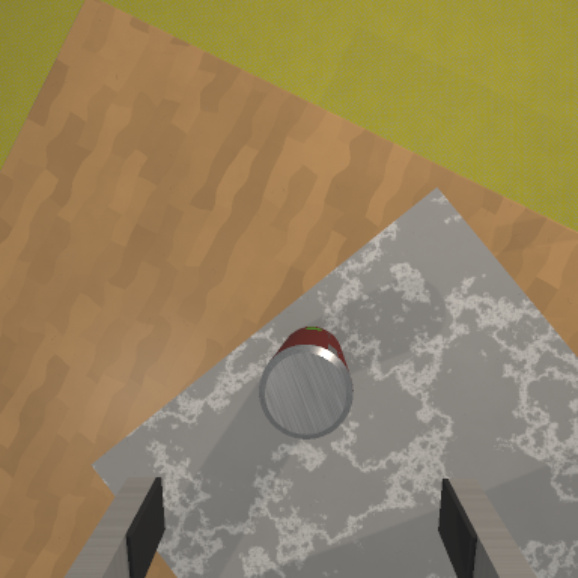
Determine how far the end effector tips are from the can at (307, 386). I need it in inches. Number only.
5.1
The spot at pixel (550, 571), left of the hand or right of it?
right
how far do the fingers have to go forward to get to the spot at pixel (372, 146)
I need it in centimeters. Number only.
29.3
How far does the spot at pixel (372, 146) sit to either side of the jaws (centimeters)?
right: 6.0
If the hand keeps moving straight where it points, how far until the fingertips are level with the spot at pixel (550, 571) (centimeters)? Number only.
20.9
